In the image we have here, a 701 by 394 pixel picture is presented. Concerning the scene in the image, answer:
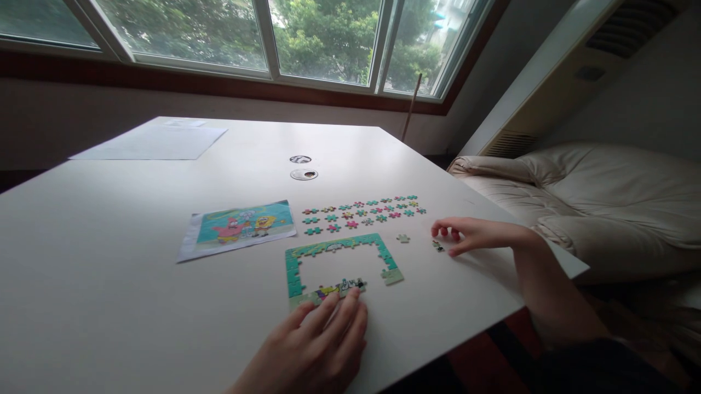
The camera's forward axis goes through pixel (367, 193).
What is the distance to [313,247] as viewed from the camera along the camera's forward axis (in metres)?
0.266

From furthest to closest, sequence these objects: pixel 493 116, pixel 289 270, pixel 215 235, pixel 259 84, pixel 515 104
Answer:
1. pixel 493 116
2. pixel 515 104
3. pixel 259 84
4. pixel 215 235
5. pixel 289 270

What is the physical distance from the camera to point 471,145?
171.9 cm

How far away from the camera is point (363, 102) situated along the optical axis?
1.367 meters

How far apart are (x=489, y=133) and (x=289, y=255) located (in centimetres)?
196.4

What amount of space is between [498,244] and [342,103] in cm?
159.0

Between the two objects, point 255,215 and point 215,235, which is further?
point 255,215

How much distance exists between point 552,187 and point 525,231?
1.784m

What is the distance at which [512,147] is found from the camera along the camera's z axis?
157.8cm

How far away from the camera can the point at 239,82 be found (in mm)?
1123

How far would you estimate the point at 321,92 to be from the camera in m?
1.242

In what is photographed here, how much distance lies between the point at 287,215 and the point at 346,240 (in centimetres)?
12.9

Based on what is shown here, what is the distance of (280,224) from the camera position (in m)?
0.297

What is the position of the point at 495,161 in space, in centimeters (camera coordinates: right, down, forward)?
(106.3, -35.5, 140.5)

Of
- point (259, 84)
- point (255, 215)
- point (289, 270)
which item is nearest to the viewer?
point (289, 270)

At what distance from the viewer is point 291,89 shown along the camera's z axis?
1.202 meters

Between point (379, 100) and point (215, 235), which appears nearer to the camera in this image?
point (215, 235)

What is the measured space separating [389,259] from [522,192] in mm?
1564

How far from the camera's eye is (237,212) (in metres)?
0.307

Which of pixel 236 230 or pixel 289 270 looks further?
pixel 236 230

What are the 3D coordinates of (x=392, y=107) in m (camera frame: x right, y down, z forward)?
(0.211, -1.004, 1.476)

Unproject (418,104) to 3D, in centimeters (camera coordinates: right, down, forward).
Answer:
(45.6, -108.7, 154.3)

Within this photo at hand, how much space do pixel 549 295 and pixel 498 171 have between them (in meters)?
1.502
